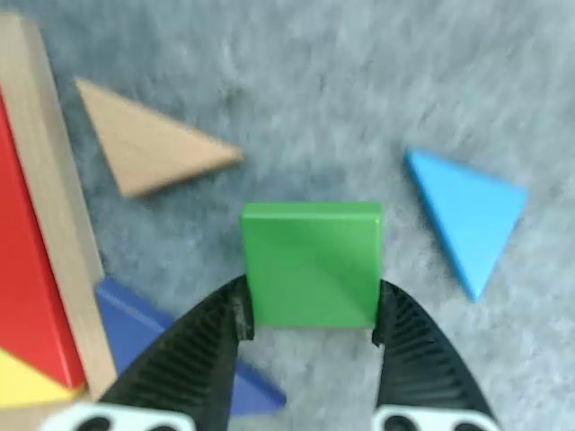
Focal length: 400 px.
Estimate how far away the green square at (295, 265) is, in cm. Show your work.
Real size ≈ 3.5 cm
Edges: (246, 265), (380, 265)
Size in pixels = 380 - 246 = 134 px
Distance = focal length * real size / size in pixels = 400 * 3.5 / 134 = 10.4 cm
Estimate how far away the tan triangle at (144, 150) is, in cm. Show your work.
Real size ≈ 2.3 cm
Edges: (125, 194), (161, 114)
Size in pixels = sqrt((161 - 125)^2 + (194 - 114)^2) = 88 px
Distance = focal length * real size / size in pixels = 400 * 2.3 / 88 = 10.5 cm
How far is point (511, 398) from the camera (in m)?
0.130
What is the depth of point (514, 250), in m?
0.121
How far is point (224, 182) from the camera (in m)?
0.117
